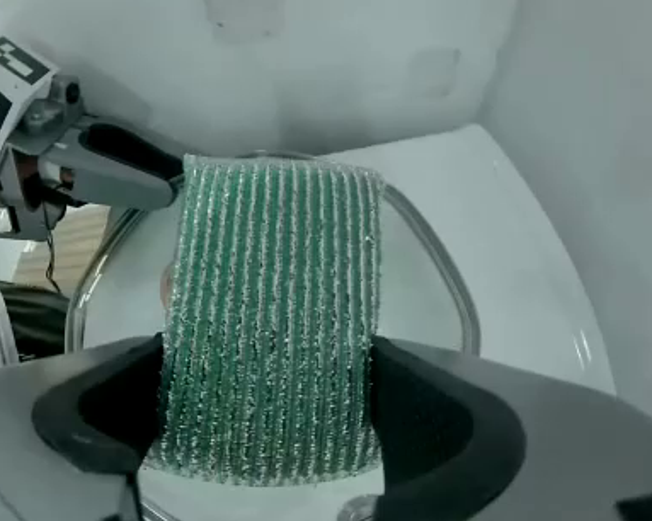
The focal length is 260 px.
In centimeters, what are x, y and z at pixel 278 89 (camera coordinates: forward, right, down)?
(20.0, -3.8, -15.7)

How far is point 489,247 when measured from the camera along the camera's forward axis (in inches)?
8.08

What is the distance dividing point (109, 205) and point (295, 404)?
0.593ft

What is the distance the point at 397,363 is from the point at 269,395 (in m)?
0.041

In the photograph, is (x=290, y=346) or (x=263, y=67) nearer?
(x=290, y=346)

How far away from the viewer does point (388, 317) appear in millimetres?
193

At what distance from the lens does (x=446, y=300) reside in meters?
0.192

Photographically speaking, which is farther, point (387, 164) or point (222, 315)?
point (387, 164)

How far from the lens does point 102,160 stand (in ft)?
0.417

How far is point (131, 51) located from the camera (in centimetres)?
12.6

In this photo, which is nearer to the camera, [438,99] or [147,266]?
[147,266]

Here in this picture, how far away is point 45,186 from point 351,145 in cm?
30.8

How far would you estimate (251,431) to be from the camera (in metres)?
0.077

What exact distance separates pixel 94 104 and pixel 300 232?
0.255 meters

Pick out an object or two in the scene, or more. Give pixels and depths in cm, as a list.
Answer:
- lid (421, 288): 19.7 cm

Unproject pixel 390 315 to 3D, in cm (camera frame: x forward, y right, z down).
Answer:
(19.4, 4.7, 4.1)

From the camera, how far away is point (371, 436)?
0.287 feet

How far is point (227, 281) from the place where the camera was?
0.082 m
